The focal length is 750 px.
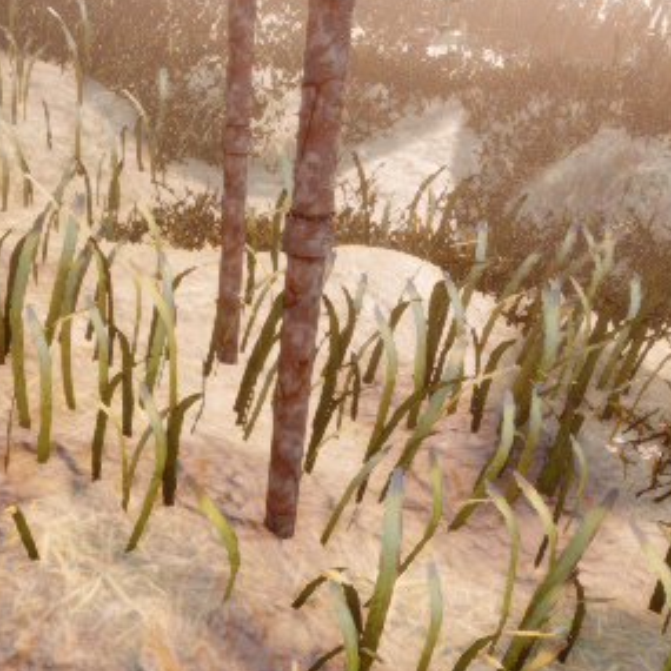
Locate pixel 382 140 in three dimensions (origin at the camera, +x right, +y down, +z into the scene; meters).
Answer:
(0.59, -2.78, 12.43)

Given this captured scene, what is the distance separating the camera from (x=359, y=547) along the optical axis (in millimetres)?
3888

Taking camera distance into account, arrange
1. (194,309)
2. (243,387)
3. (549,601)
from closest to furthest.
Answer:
(549,601), (243,387), (194,309)

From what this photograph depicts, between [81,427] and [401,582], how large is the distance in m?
1.89

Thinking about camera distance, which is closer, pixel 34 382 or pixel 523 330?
pixel 34 382

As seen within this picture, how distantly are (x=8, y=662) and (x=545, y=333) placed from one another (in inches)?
152

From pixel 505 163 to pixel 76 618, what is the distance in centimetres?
1062

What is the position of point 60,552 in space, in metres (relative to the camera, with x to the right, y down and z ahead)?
(-1.18, 0.92, 3.00)

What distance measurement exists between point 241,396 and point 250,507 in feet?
4.17

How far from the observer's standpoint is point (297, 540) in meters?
3.70

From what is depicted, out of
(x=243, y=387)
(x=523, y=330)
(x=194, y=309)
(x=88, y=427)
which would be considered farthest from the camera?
(x=523, y=330)

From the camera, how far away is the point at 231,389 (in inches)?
205

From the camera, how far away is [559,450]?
4.74 meters

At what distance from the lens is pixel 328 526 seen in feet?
12.2

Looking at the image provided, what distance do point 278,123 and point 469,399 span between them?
6.99m

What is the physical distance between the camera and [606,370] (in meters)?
6.33

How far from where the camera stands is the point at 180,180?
10.9m

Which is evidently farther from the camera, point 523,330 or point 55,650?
point 523,330

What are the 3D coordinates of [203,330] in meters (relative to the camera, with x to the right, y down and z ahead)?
(-1.04, -0.01, 5.86)

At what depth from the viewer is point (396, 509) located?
287 cm

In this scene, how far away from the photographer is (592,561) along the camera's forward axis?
14.4ft

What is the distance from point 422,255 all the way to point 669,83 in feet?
29.2

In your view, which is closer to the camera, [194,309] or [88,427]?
[88,427]
